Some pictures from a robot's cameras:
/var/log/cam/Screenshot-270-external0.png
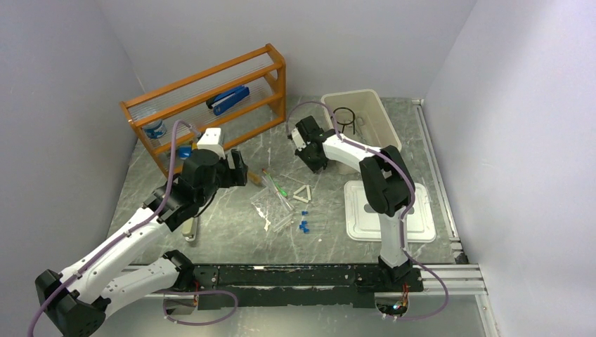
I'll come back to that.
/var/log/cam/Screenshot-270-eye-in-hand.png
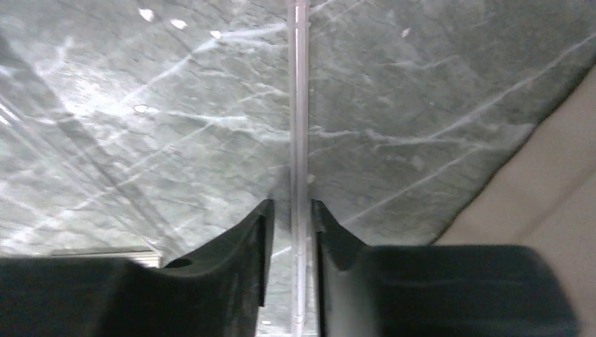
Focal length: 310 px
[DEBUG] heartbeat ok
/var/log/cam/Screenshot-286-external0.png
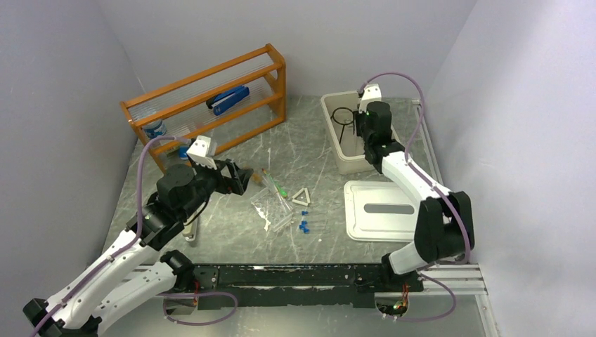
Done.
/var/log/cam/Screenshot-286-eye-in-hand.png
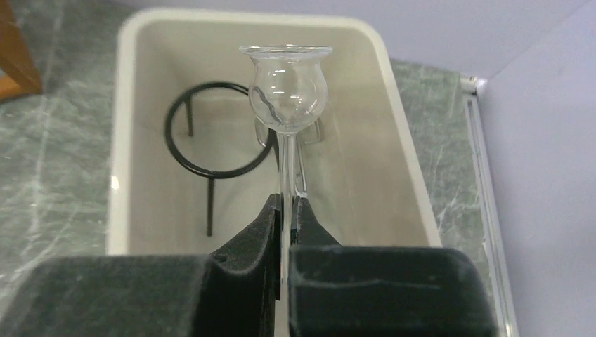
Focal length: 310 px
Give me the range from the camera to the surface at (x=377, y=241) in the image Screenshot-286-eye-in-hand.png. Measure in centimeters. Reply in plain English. Its depth is about 28.7 centimetres.
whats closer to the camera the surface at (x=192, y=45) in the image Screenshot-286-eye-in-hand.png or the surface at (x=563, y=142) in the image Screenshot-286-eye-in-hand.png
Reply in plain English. The nearer one is the surface at (x=192, y=45) in the image Screenshot-286-eye-in-hand.png.
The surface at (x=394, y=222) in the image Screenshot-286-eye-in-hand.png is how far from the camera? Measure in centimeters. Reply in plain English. Depth: 25.5 centimetres.
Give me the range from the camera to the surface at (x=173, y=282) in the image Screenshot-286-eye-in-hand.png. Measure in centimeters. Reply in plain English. About 3.2 centimetres from the camera.
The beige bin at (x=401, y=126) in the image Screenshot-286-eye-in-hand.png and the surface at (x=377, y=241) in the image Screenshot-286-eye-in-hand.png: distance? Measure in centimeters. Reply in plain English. Approximately 11.2 centimetres.
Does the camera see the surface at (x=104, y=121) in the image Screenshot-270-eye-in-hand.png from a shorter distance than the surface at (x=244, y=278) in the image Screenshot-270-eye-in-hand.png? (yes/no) no
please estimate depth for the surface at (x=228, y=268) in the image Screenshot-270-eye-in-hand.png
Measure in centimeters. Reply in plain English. It's about 7.2 centimetres away.
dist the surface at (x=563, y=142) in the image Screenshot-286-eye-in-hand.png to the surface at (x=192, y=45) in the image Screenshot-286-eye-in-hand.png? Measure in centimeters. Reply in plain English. Close to 42.9 centimetres.
